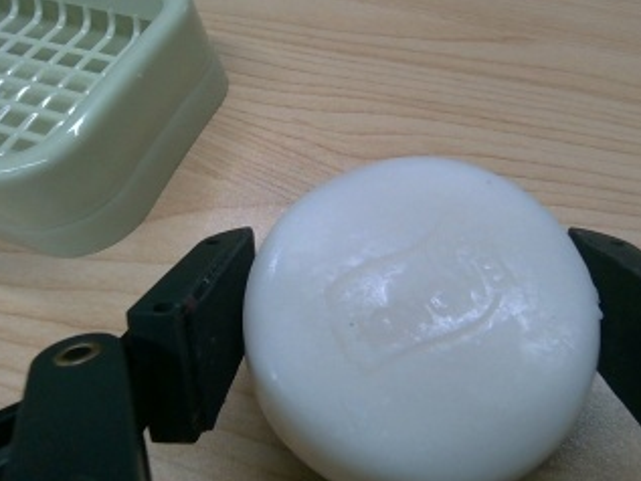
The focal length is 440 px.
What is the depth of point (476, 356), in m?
0.07
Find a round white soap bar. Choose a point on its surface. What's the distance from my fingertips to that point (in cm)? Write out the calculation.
Where the fingertips would meet: pixel (406, 265), depth ≈ 11.2 cm
Round white soap bar: pixel (421, 306), depth ≈ 6.9 cm
Forward = object depth - fingertip depth = 6.9 - 11.2 = -4.3 cm
Right of the fingertips ≈ -0.1 cm
Down from the fingertips ≈ 0.4 cm
Total distance = √(forward² + right² + down²) = √((-4.3)² + (-0.1)² + 0.4²) = 4.3 cm
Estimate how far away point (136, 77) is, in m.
0.11
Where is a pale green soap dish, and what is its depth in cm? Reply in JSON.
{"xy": [83, 77], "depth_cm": 13.6}
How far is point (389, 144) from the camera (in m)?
0.14
